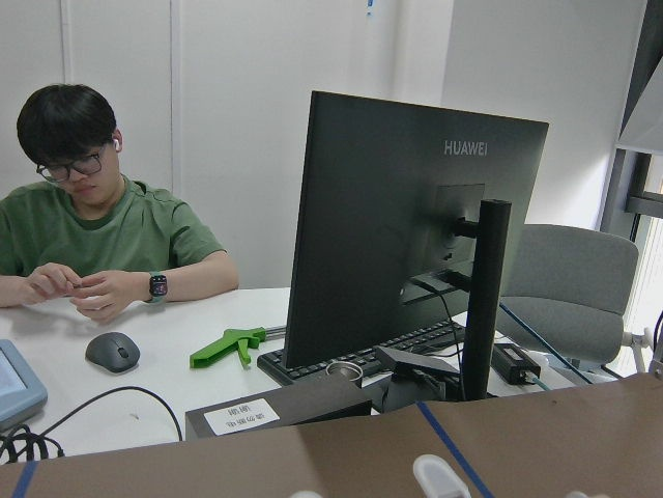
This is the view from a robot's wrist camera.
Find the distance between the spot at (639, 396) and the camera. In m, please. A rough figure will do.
roughly 0.62 m
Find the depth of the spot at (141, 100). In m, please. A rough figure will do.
roughly 2.09 m
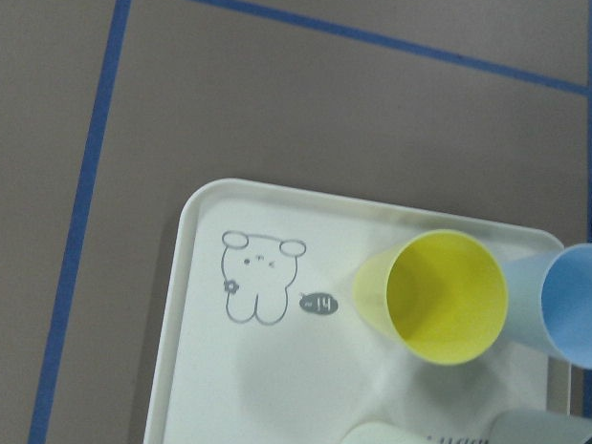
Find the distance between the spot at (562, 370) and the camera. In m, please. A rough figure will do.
roughly 0.35 m
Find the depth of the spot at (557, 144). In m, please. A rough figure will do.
roughly 0.38 m
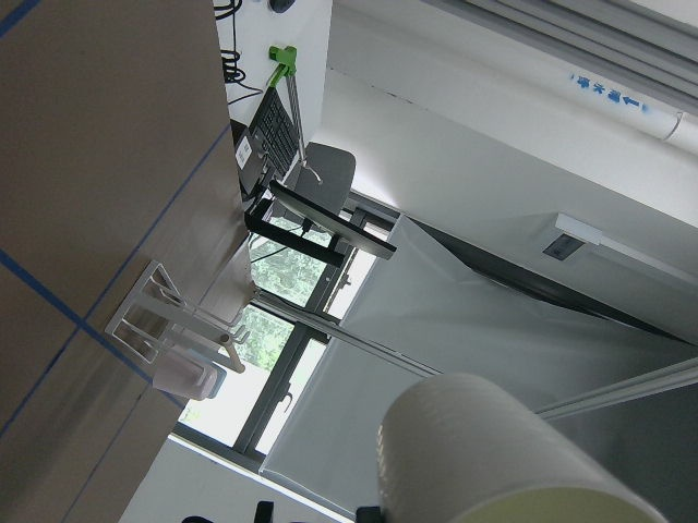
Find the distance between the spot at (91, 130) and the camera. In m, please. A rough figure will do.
roughly 0.53 m
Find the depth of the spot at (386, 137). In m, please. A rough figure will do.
roughly 2.64 m
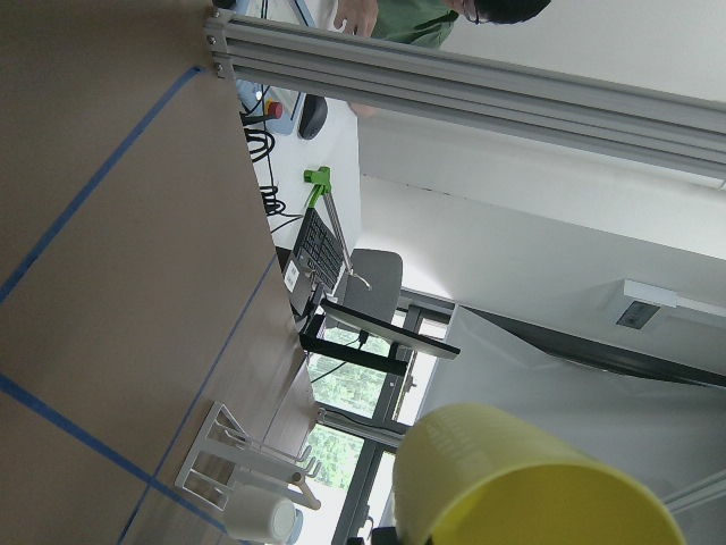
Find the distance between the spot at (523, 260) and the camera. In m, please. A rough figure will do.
roughly 2.65 m
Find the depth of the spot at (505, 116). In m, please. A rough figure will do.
roughly 0.51 m
